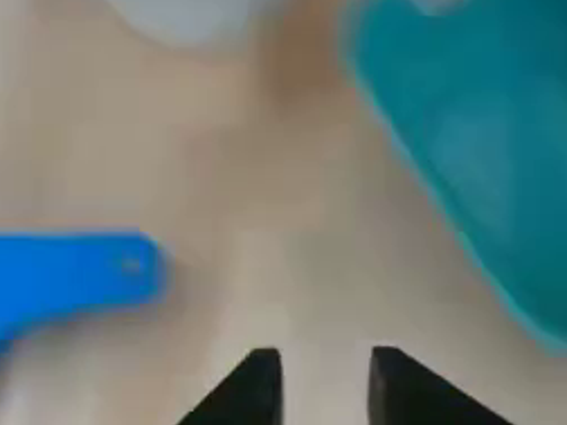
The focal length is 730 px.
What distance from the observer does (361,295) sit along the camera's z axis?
290 mm

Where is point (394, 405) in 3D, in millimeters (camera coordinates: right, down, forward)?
(13, 23, 87)

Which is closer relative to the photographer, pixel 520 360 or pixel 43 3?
pixel 520 360

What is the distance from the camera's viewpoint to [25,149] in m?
0.368

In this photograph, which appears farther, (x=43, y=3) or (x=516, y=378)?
(x=43, y=3)

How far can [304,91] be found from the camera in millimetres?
336

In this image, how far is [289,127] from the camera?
1.085ft

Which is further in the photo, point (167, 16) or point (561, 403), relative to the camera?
point (167, 16)

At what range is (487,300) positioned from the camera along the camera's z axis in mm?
276

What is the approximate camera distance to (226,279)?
12.15 inches

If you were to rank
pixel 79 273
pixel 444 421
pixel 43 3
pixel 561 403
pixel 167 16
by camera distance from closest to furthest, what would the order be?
1. pixel 444 421
2. pixel 561 403
3. pixel 79 273
4. pixel 167 16
5. pixel 43 3

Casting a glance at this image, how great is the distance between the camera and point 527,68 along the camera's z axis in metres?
0.307

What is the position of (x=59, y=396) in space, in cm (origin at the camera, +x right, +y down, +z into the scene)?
(-9.7, 8.0, 30.8)

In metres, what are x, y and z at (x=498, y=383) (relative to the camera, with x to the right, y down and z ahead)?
(0.077, 0.062, 0.263)

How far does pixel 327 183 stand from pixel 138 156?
0.313 ft

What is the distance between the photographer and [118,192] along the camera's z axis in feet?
1.124

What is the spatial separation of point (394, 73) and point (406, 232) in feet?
0.211

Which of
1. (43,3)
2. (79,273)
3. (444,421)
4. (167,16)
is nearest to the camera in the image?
(444,421)

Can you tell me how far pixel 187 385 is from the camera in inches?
11.59

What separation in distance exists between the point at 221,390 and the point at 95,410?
0.769 ft

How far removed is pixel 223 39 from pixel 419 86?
10.4cm

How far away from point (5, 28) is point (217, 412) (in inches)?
15.03

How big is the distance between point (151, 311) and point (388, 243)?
0.344 ft
